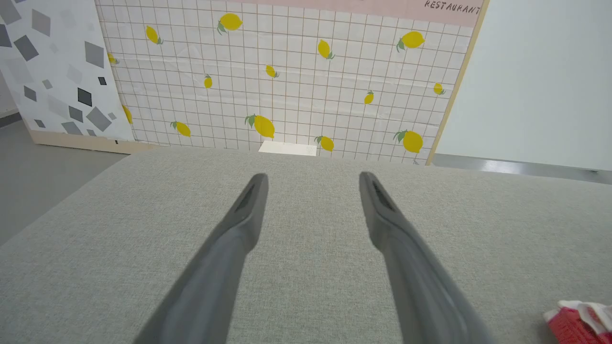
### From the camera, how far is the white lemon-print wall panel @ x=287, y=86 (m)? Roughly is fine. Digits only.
0.83

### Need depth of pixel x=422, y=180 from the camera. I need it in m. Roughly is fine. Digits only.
0.38

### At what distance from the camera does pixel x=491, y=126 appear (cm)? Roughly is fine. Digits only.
104

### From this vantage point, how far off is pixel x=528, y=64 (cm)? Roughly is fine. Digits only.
90

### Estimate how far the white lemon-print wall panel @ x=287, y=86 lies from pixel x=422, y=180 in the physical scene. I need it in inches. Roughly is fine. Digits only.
24

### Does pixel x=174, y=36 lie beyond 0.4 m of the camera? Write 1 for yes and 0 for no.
1

